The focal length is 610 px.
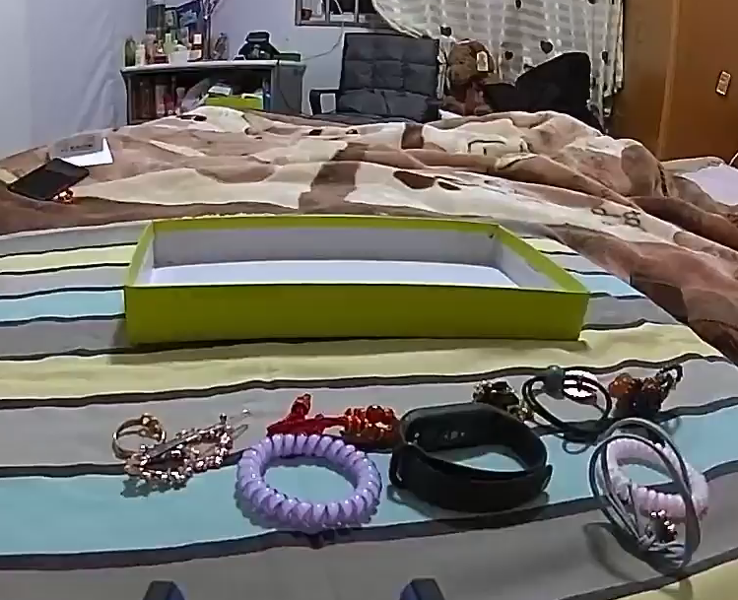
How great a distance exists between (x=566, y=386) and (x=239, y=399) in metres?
0.17

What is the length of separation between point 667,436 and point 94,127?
2579mm

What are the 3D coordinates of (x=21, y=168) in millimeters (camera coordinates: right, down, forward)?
(-589, -260, 925)

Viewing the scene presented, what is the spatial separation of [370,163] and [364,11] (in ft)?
6.22

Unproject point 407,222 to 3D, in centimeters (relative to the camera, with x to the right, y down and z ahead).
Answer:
(3.1, -6.3, 48.4)

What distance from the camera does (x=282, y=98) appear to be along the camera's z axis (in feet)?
8.60

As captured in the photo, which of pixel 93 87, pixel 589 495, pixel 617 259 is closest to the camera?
pixel 589 495

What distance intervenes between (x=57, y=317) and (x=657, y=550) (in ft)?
1.14

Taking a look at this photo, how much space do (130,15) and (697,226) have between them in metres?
2.50

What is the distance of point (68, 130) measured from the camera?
7.087ft

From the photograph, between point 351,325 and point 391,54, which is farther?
point 391,54

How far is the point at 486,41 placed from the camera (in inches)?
103.61

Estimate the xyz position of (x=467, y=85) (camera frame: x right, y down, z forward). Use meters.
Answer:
(0.452, -0.972, 2.580)

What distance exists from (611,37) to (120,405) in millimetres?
2812

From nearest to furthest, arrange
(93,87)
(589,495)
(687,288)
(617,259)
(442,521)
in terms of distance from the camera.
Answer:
(442,521) < (589,495) < (687,288) < (617,259) < (93,87)

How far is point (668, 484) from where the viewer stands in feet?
0.80

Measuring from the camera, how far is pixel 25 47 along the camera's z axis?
180.8 centimetres

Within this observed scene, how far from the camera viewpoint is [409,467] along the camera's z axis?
0.22 meters

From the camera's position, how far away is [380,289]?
1.095 feet

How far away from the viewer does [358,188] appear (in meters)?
1.02

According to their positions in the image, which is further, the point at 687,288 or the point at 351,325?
the point at 687,288

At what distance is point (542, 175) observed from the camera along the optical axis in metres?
1.25
